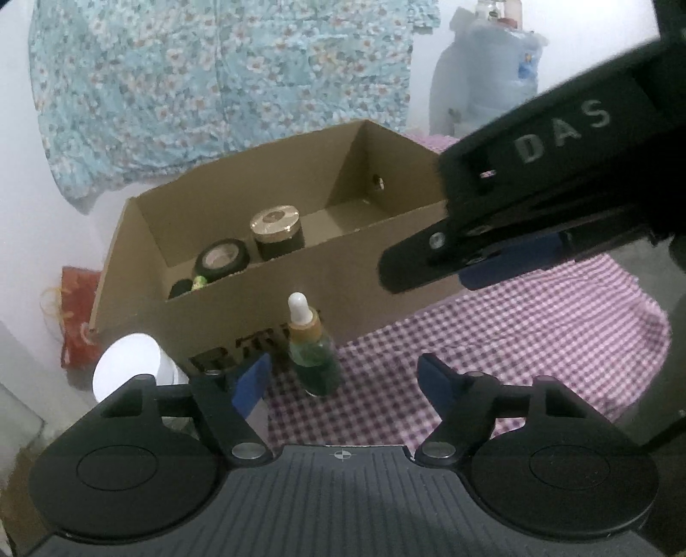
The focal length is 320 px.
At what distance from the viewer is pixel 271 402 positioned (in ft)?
0.716

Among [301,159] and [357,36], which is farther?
[357,36]

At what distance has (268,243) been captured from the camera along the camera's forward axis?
311 mm

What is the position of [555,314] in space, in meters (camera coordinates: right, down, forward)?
(0.190, 0.029, 0.246)

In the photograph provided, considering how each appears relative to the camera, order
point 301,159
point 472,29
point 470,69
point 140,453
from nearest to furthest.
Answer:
1. point 140,453
2. point 301,159
3. point 472,29
4. point 470,69

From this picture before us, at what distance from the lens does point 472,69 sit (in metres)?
0.850

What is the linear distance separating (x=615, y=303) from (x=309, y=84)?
0.913 m

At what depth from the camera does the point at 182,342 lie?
0.585 ft

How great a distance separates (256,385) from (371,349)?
13.9 centimetres

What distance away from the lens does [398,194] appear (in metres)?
0.343

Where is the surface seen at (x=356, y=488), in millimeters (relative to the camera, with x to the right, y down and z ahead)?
(2, 38, 51)

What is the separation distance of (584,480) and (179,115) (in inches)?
39.99

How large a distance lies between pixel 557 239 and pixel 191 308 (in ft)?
0.604

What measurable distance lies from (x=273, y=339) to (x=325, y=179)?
23.2 cm

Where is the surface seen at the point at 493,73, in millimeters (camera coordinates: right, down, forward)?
(466, -655, 773)

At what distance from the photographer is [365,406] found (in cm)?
21.0

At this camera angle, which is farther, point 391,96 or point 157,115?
point 391,96

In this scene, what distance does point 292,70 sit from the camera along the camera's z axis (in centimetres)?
76.9

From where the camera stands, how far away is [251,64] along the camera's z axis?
2.363ft

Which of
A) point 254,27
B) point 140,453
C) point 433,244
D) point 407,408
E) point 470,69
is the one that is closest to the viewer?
point 140,453

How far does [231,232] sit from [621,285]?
1.484ft

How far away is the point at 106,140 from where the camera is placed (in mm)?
699

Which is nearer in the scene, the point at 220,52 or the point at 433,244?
the point at 433,244
